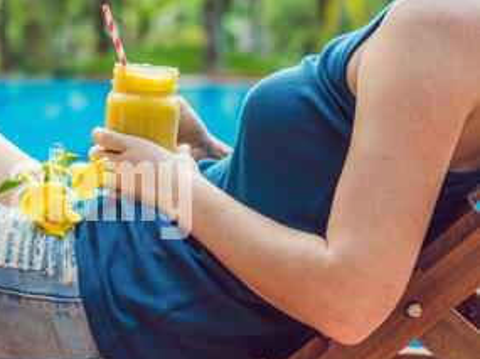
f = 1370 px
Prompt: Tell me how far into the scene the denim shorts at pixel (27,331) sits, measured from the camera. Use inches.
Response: Looks like 60.6 in.

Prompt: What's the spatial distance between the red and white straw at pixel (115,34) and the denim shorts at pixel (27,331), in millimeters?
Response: My estimate is 365 mm.

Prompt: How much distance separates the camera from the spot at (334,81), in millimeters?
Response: I'd estimate 1494 mm.

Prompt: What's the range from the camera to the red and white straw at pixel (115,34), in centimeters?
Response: Its depth is about 161.5 cm.

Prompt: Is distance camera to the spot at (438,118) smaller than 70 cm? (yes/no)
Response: no

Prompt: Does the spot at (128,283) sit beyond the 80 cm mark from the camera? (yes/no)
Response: yes

